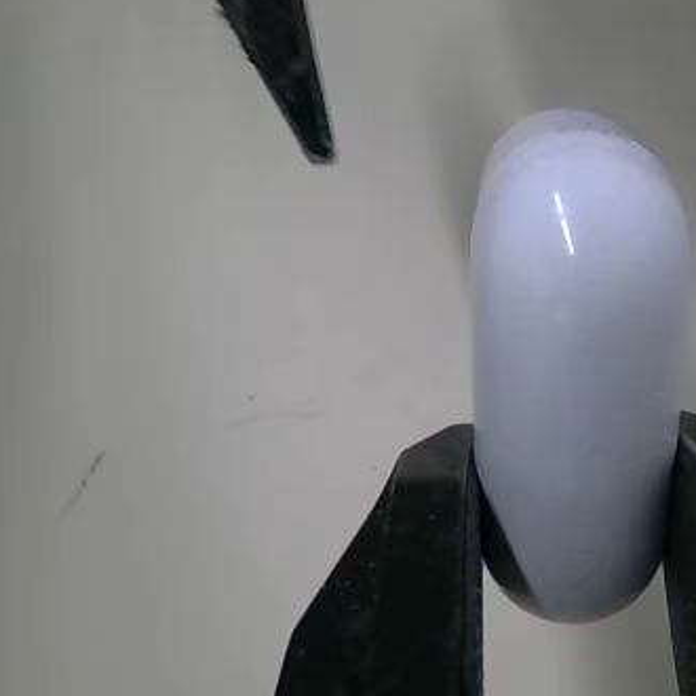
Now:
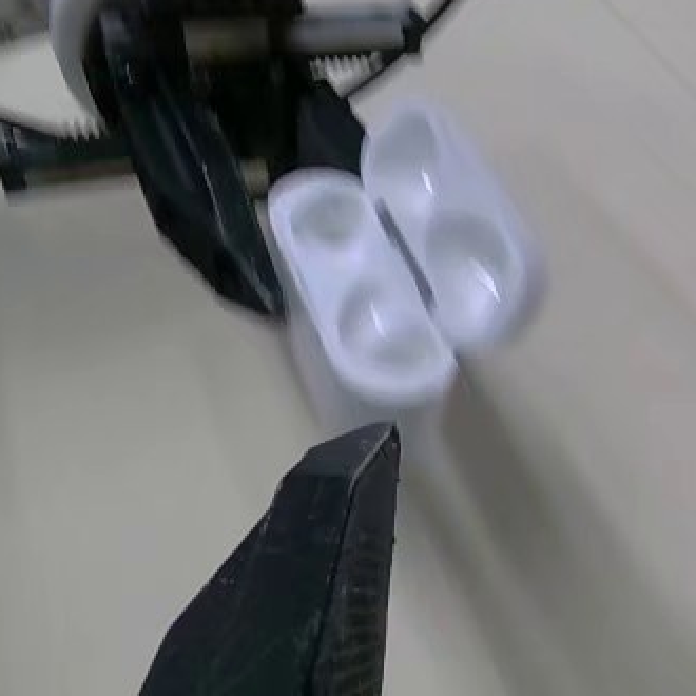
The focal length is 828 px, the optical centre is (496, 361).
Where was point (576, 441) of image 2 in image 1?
out of view
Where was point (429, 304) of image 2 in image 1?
moved
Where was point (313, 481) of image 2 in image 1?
on the gripper
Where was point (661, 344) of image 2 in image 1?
out of view
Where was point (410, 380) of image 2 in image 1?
moved
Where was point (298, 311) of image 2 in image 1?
moved
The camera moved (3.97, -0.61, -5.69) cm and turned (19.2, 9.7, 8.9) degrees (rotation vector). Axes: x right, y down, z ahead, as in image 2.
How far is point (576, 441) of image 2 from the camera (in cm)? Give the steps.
Same point in image 1: out of view, so can't triangulate
Depth ≈ 27.6 cm
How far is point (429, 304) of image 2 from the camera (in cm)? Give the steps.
Same point in image 1: it moved, so can't triangulate
Depth ≈ 13.9 cm
